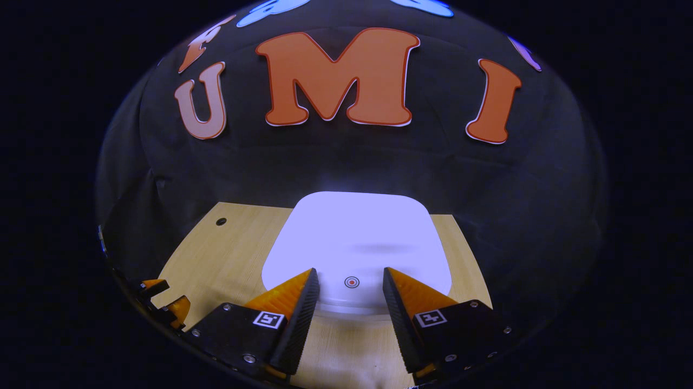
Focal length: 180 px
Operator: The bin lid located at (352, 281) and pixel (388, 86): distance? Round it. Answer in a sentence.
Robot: Measured point to point, the bin lid located at (352, 281) and pixel (388, 86) are 37 centimeters apart.
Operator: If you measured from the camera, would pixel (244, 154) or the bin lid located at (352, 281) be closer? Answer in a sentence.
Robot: Comparing pixel (244, 154) and the bin lid located at (352, 281), the smaller distance from the camera belongs to the bin lid located at (352, 281).
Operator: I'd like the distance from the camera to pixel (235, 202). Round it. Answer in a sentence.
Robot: Relative to the camera, pixel (235, 202) sits at a depth of 67 centimeters.
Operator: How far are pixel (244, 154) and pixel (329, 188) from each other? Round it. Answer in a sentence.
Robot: The vector from pixel (244, 154) to pixel (329, 188) has a length of 30 centimeters.
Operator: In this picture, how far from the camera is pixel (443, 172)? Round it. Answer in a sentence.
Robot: Relative to the camera, pixel (443, 172) sits at a depth of 43 centimeters.
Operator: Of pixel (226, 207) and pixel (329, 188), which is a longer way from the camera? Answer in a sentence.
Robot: Of pixel (226, 207) and pixel (329, 188), the more remote from the camera is pixel (226, 207).
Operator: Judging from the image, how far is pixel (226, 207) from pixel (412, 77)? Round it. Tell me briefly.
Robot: The Euclidean distance from pixel (226, 207) to pixel (412, 77) measures 88 centimeters.
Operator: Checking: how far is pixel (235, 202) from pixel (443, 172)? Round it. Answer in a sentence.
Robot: Pixel (443, 172) lies at a distance from pixel (235, 202) of about 82 centimeters.
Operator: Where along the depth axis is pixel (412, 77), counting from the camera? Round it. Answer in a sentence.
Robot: From the look of it, pixel (412, 77) is 25 centimeters from the camera.
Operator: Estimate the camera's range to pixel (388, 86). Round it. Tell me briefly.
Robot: The camera is separated from pixel (388, 86) by 27 centimeters.
